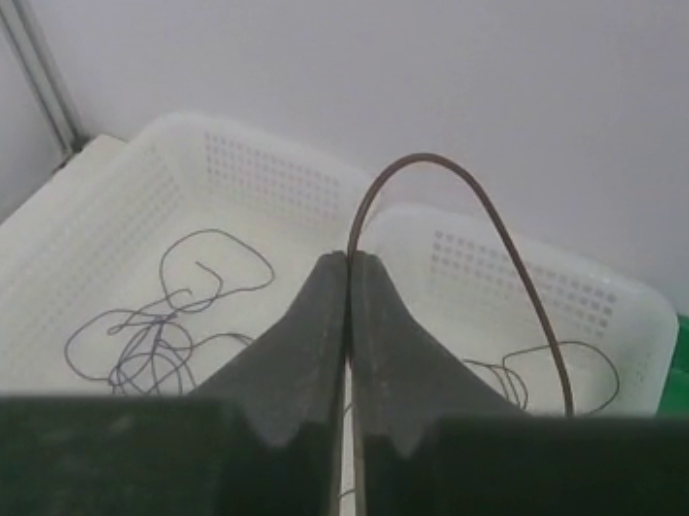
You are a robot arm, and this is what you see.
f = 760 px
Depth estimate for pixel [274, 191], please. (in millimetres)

793mm

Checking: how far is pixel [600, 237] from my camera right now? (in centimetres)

63cm

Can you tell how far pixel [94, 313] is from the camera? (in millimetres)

769mm

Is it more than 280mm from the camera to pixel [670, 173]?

yep

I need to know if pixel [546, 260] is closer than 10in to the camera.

nope

